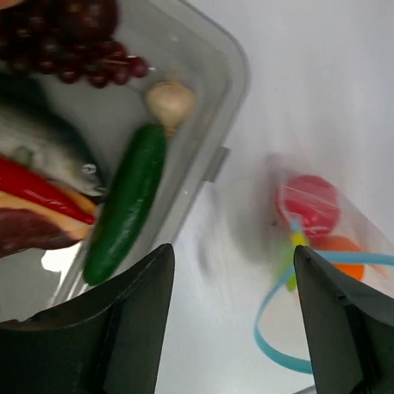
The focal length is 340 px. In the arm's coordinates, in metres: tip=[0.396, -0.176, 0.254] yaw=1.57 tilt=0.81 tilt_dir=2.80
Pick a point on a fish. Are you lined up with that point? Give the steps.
Fish: pixel (24, 139)
Going straight down, the gripper lands at: (179, 212)
Offset right in the picture ~ -0.127 m
Offset up in the picture ~ 0.063 m
Picture right, in the arm's axes = (cos(yaw), sin(yaw)) = (cos(1.57), sin(1.57)) = (0.001, 1.000)
Picture up, in the arm's axes = (-sin(yaw), cos(yaw)) = (-1.000, 0.001)
Move = offset right * picture right + offset up * picture up = -0.127 * (0.001, 1.000) + 0.063 * (-1.000, 0.001) = (-0.063, -0.127) m
Target = tip + move = (0.396, -0.176) + (-0.063, -0.127) = (0.333, -0.303) m
Distance to move = sqrt((-0.063)**2 + (-0.127)**2) = 0.142 m
Lined up (within 0.02 m)? 0.142 >= 0.02, so no
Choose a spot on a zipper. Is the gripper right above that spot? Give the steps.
Zipper: pixel (274, 346)
Going straight down, the gripper lands at: (179, 212)
Offset right in the picture ~ 0.140 m
Offset up in the picture ~ -0.196 m
Picture right, in the arm's axes = (cos(yaw), sin(yaw)) = (cos(1.57), sin(1.57)) = (0.001, 1.000)
Picture up, in the arm's axes = (-sin(yaw), cos(yaw)) = (-1.000, 0.001)
Move = offset right * picture right + offset up * picture up = 0.140 * (0.001, 1.000) + (-0.196) * (-1.000, 0.001) = (0.196, 0.140) m
Target = tip + move = (0.396, -0.176) + (0.196, 0.140) = (0.592, -0.036) m
Distance to move = sqrt(0.196**2 + 0.140**2) = 0.241 m
Lined up (within 0.02 m)? 0.241 >= 0.02, so no
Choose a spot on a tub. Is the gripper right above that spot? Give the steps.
Tub: pixel (238, 70)
Going straight down, the gripper lands at: (179, 212)
Offset right in the picture ~ 0.052 m
Offset up in the picture ~ 0.126 m
Picture right, in the arm's axes = (cos(yaw), sin(yaw)) = (cos(1.57), sin(1.57)) = (0.001, 1.000)
Picture up, in the arm's axes = (-sin(yaw), cos(yaw)) = (-1.000, 0.001)
Move = offset right * picture right + offset up * picture up = 0.052 * (0.001, 1.000) + 0.126 * (-1.000, 0.001) = (-0.126, 0.052) m
Target = tip + move = (0.396, -0.176) + (-0.126, 0.052) = (0.270, -0.124) m
Distance to move = sqrt((-0.126)**2 + 0.052**2) = 0.136 m
Lined up (within 0.02 m)? 0.136 >= 0.02, so no
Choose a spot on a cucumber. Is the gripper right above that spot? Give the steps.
Cucumber: pixel (129, 203)
Going straight down, the gripper lands at: (179, 212)
Offset right in the picture ~ -0.042 m
Offset up in the picture ~ 0.006 m
Picture right, in the arm's axes = (cos(yaw), sin(yaw)) = (cos(1.57), sin(1.57)) = (0.001, 1.000)
Picture up, in the arm's axes = (-sin(yaw), cos(yaw)) = (-1.000, 0.001)
Move = offset right * picture right + offset up * picture up = -0.042 * (0.001, 1.000) + 0.006 * (-1.000, 0.001) = (-0.006, -0.042) m
Target = tip + move = (0.396, -0.176) + (-0.006, -0.042) = (0.390, -0.218) m
Distance to move = sqrt((-0.006)**2 + (-0.042)**2) = 0.042 m
Lined up (within 0.02 m)? 0.042 >= 0.02, so no
